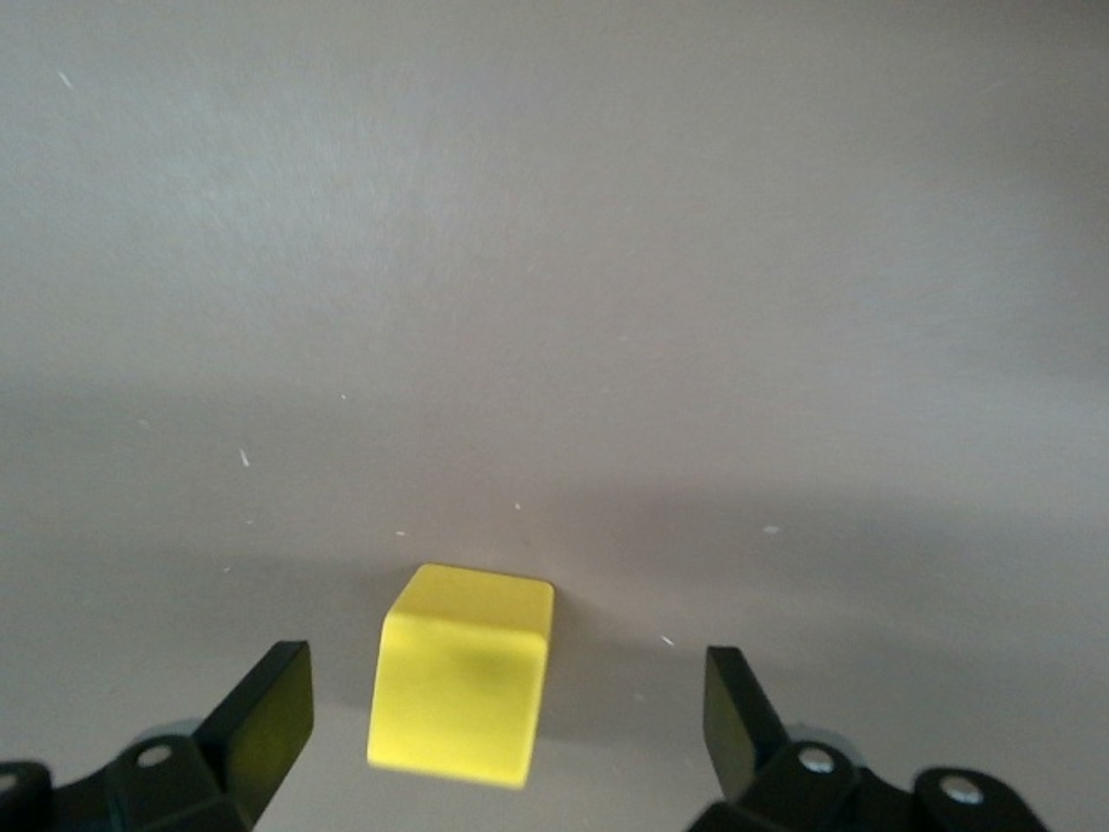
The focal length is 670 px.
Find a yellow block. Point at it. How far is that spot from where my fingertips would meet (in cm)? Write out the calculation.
Where the fingertips would meet: at (514, 663), depth ≈ 16.4 cm
Yellow block: at (468, 633), depth ≈ 20.4 cm
Forward = object depth − fingertip depth = 20.4 − 16.4 = 4.0 cm
Right of the fingertips ≈ -1.7 cm
Down from the fingertips ≈ 0.6 cm
Distance = √(forward² + right² + down²) = √(4.0² + (-1.7)² + 0.6²) = 4.4 cm
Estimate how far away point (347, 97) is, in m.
0.227
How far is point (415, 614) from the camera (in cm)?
20.6
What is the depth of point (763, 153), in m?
0.226
